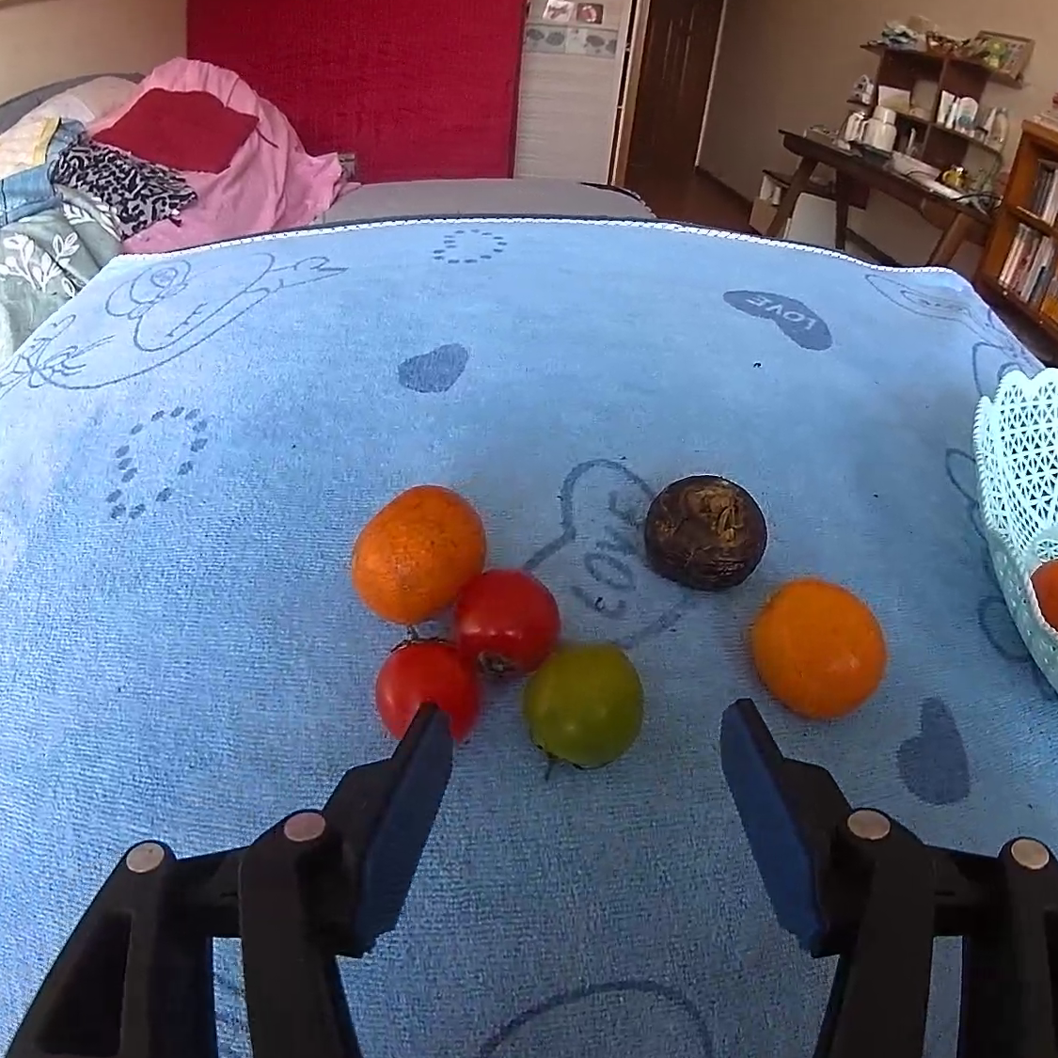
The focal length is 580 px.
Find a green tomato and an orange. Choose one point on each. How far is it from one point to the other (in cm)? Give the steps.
Green tomato: at (584, 700), depth ≈ 13.3 cm
Orange: at (814, 640), depth ≈ 14.7 cm
Offset in the image plane ≈ 6.3 cm
Depth offset = 14.7 - 13.3 = 1.4 cm
Distance = sqrt(offset in the image plane^2 + depth offset^2) = sqrt(6.3^2 + 1.4^2) = 6.5 cm
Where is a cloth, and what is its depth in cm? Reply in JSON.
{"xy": [119, 637], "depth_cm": 14.0}
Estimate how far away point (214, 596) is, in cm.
15.6
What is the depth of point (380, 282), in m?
0.292
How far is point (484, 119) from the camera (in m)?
2.165
